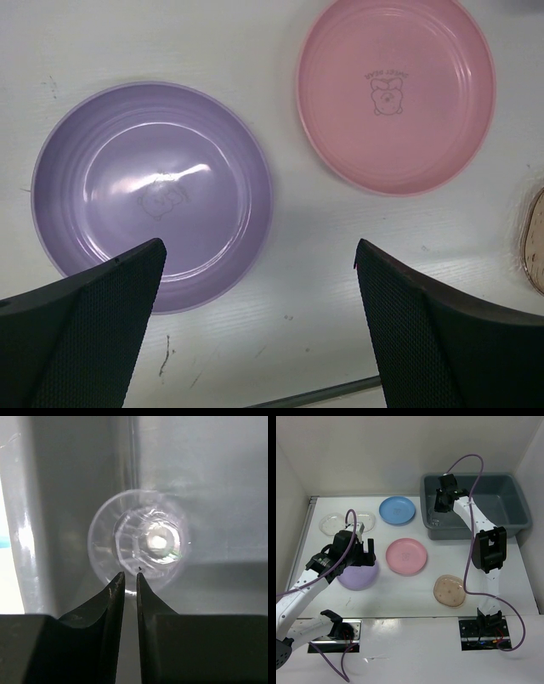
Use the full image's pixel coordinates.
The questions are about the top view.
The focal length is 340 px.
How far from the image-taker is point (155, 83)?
0.281m

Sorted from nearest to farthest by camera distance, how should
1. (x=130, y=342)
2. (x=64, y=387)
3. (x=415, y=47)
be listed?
1. (x=64, y=387)
2. (x=130, y=342)
3. (x=415, y=47)

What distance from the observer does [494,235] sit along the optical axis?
358mm

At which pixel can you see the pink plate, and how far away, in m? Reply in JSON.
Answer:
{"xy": [396, 94], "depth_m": 0.331}

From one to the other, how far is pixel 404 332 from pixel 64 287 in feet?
0.309

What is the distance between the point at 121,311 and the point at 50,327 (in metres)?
0.034

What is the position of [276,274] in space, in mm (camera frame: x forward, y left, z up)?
(327, -5, -65)

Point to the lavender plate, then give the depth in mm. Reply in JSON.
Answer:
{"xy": [153, 191], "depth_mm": 303}

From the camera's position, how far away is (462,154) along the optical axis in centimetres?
34.1

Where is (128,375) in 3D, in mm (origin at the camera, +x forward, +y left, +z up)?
(111, 49, -57)

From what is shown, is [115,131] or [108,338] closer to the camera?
[108,338]

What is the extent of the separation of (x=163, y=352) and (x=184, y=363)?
0.076 ft

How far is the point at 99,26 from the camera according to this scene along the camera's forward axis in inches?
11.33

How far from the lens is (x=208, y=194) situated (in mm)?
311

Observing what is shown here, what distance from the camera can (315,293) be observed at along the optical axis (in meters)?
0.334

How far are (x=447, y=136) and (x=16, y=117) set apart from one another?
1.328 feet

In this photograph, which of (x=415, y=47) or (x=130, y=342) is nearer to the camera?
(x=130, y=342)

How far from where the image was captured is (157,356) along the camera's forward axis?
0.316 metres

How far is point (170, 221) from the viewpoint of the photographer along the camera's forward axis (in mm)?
307
